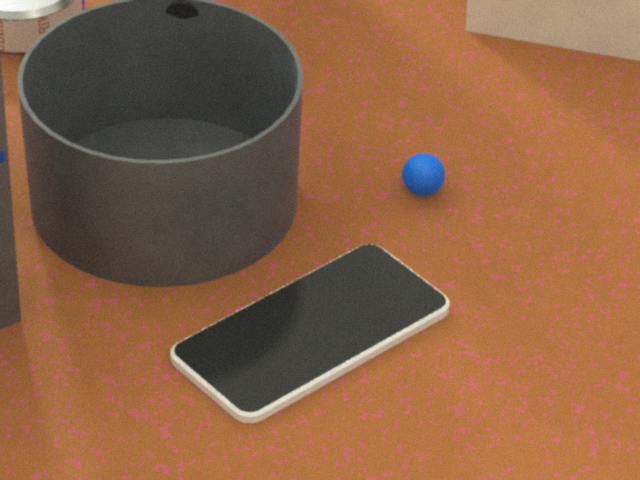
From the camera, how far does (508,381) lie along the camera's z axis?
1.426 metres

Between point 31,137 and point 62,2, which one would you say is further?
point 62,2

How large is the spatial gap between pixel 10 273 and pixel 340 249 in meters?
0.208

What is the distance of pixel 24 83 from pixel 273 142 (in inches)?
6.22

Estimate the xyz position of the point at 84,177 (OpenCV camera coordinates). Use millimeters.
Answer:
(-136, -36, 1442)

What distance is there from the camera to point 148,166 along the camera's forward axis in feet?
4.669

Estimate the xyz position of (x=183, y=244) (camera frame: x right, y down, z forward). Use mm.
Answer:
(-80, 3, 1464)

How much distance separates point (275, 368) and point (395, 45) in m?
0.340

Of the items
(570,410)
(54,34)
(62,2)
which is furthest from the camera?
(62,2)

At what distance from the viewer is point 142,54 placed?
157.3 centimetres

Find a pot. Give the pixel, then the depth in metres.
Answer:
(161, 110), 1.602 metres

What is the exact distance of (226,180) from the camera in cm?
144.4

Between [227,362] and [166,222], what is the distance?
92 mm

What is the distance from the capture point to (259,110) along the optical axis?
1.572 m

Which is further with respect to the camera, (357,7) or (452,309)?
(357,7)

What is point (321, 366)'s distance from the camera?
4.660ft

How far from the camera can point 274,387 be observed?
140.6 centimetres

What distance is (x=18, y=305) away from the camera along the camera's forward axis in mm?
1448

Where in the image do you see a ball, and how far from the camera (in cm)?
[423, 174], 153.7 cm
